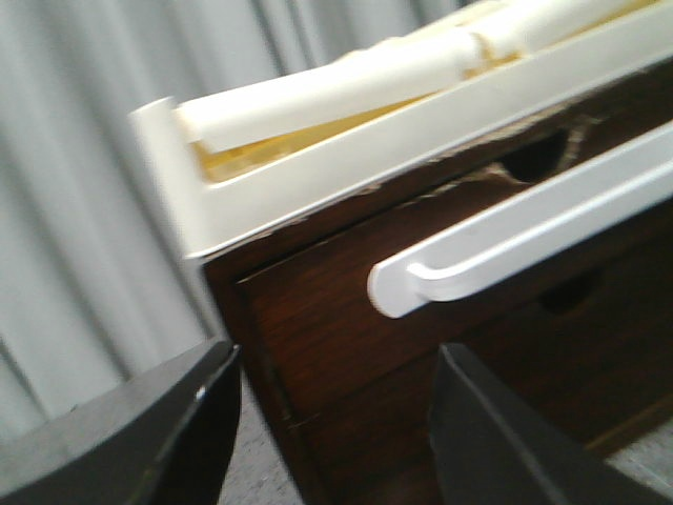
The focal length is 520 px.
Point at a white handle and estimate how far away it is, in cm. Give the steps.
Location: (580, 202)
Endpoints: (515, 197), (544, 257)
Span in pixels = √((544 − 515)² + (257 − 197)²) = 67 px
Physical span ≈ 3.2 cm
Distance = focal length × physical span ÷ span in pixels = 520 × 3.2 ÷ 67 = 24.8 cm
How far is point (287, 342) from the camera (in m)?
0.250
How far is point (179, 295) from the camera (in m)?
0.783
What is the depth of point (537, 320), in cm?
28.0
